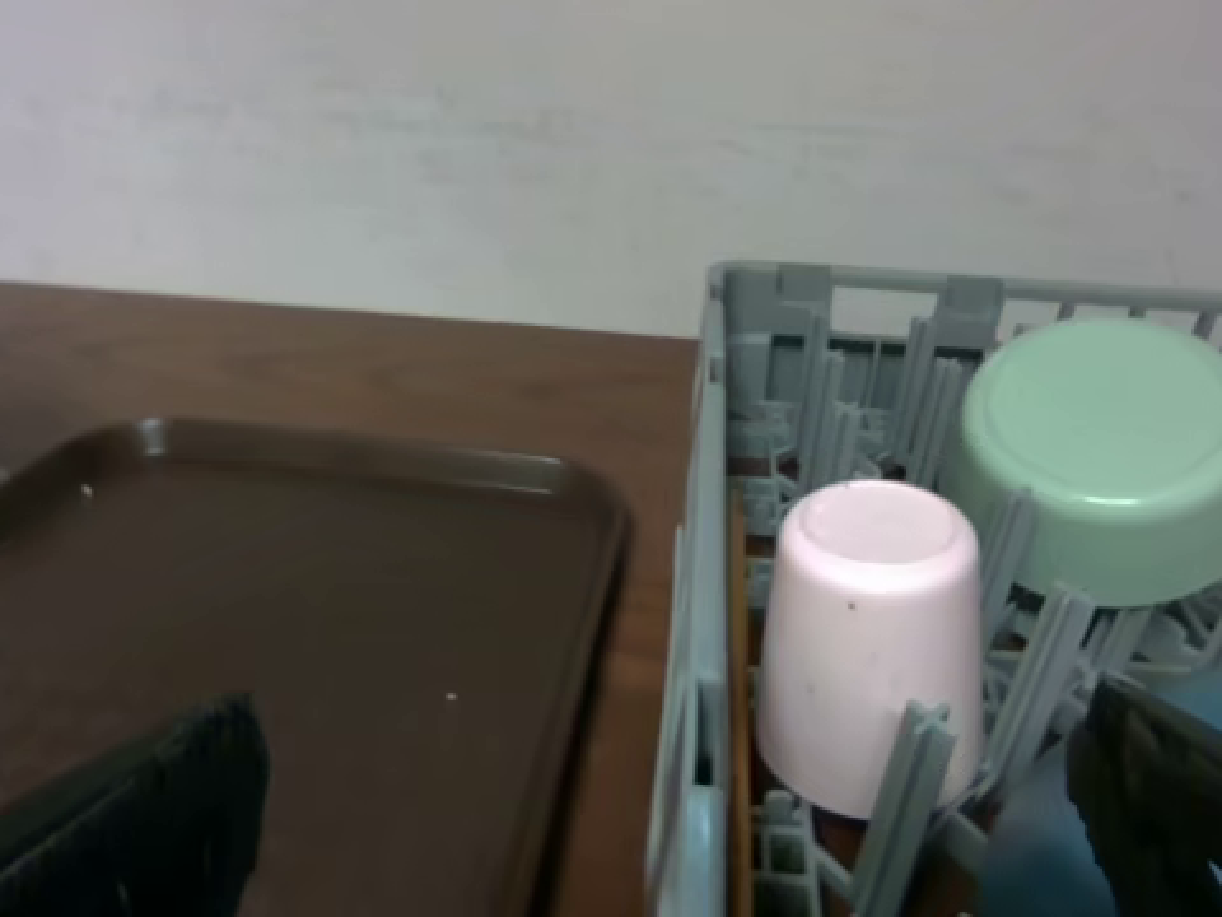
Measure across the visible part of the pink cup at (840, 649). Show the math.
True span: about 6.2 cm
Edge pixels: (765, 649), (981, 649)
Span in pixels = 981 - 765 = 216 px
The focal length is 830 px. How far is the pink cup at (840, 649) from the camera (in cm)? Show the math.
Depth = focal length * true span / span in pixels = 830 * 6.2 / 216 = 23.8 cm
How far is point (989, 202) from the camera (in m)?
0.550
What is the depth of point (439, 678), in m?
0.322
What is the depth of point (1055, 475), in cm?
28.9
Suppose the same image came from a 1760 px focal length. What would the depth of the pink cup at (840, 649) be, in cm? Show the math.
Depth = focal length * true span / span in pixels = 1760 * 6.2 / 216 = 50.5 cm
